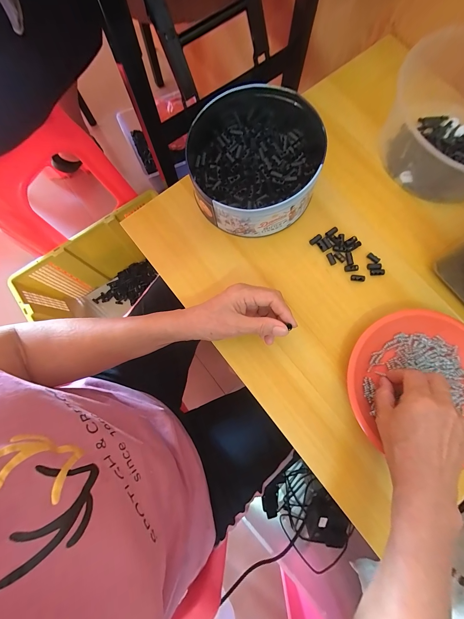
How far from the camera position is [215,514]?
0.42 meters

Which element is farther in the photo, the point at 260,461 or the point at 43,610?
the point at 260,461

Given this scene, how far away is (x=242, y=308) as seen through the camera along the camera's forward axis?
0.30 meters

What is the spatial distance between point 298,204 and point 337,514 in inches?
24.73

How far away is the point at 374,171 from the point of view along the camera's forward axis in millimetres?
397

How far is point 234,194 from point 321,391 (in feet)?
1.00

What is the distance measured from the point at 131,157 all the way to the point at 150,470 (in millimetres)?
1374

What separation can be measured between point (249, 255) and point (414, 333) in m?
0.26

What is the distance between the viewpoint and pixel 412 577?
0.695 feet

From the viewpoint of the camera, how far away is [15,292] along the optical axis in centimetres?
70.1

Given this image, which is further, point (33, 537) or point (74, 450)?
point (74, 450)

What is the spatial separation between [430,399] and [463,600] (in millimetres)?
317

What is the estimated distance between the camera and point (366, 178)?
0.39 m

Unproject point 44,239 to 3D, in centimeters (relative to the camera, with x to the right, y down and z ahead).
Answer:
(-51.9, -19.3, 69.5)

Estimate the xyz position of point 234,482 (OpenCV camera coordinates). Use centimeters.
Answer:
(0.4, 30.4, 44.2)

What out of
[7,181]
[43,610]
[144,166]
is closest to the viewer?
[43,610]

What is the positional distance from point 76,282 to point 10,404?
29.13 inches

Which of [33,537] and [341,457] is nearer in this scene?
[33,537]

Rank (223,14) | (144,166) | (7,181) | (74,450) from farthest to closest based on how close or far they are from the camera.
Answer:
(144,166), (7,181), (223,14), (74,450)

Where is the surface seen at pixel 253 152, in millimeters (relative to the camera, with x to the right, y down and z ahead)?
(33, -235, 377)

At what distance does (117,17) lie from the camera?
42.0cm

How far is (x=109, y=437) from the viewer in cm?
24.4

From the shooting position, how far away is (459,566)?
358 mm
